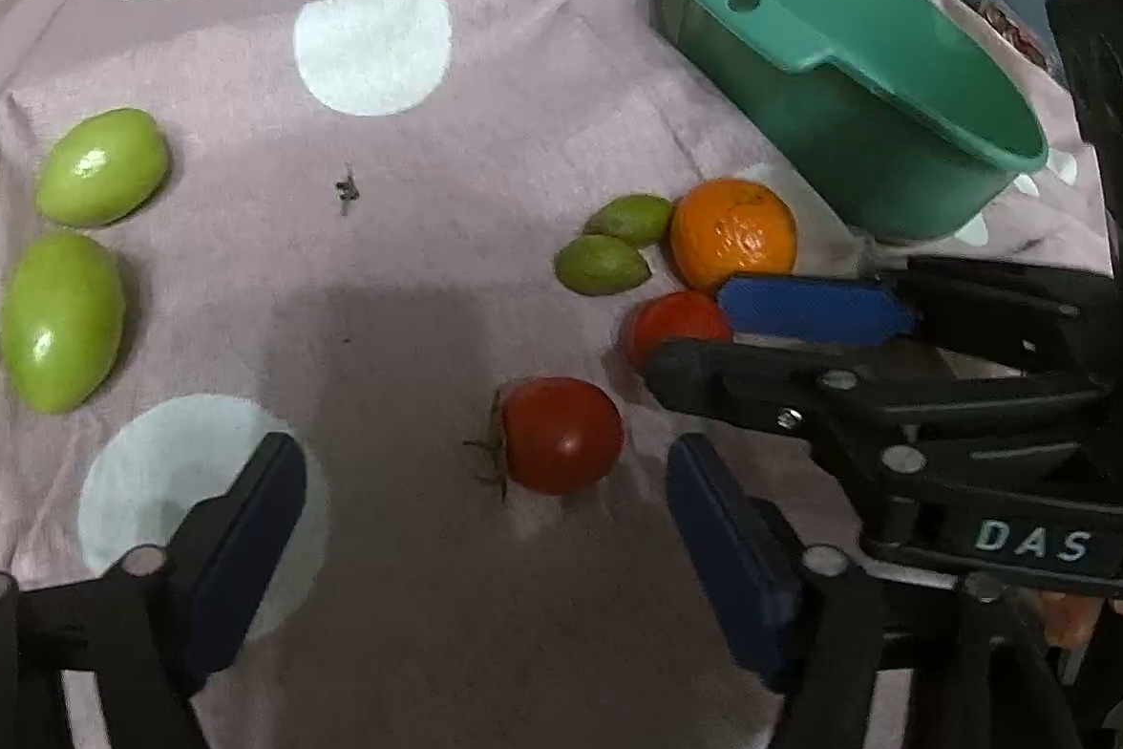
If you covered the left half of this photo with your hand, would most of the green bowl located at <861, 81> still be visible?
A) no
B) yes
B)

If you crop this photo from the bottom edge upward, is the dark red tomato located at <564, 435> the last of the two to be cut away, compared with the orange fruit located at <729, 228>?
A) no
B) yes
A)

